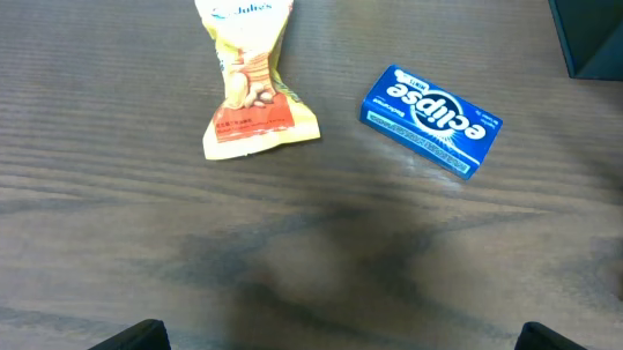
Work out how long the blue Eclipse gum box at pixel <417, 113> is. About 75 millimetres.
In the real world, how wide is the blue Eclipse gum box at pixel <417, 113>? About 38 millimetres.
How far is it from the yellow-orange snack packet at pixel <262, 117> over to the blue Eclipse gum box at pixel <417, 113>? About 88 millimetres.
